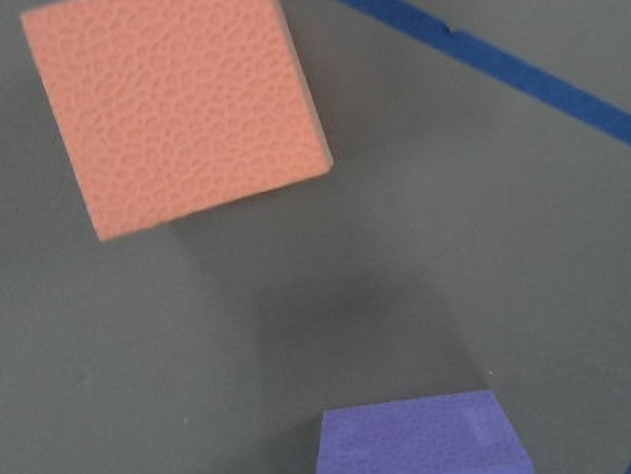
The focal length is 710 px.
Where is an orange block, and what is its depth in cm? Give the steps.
Pixel: (180, 96)
Edges: (60, 127), (295, 56)
Size in pixels = √((295 - 60)² + (127 - 56)²) = 245 px
Real size ≈ 5.9 cm
Depth = focal length · real size / size in pixels = 710 · 5.9 / 245 = 17.1 cm
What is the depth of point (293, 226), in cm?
24.0
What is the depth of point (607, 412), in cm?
25.5
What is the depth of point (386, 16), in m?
0.236
